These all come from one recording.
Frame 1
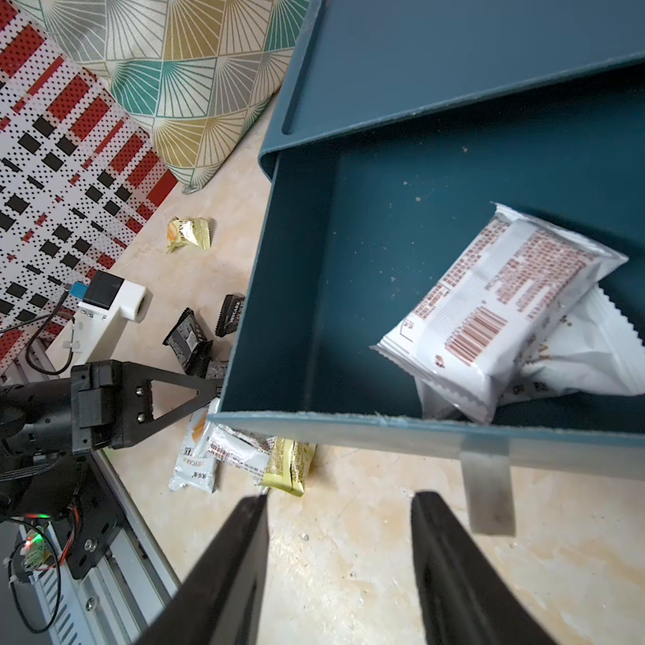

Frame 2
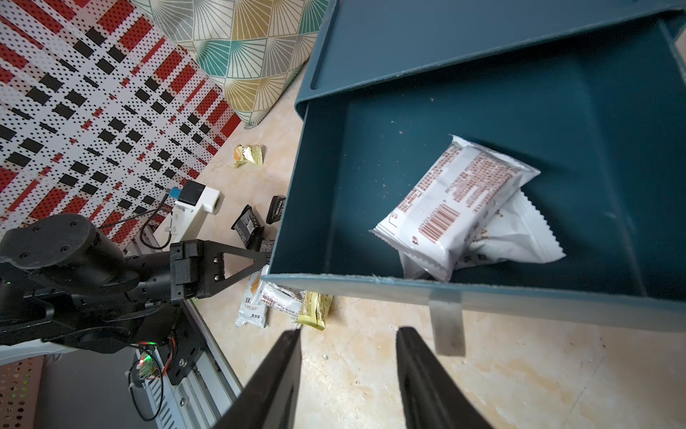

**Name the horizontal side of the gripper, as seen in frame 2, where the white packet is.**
right

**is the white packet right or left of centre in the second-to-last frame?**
right

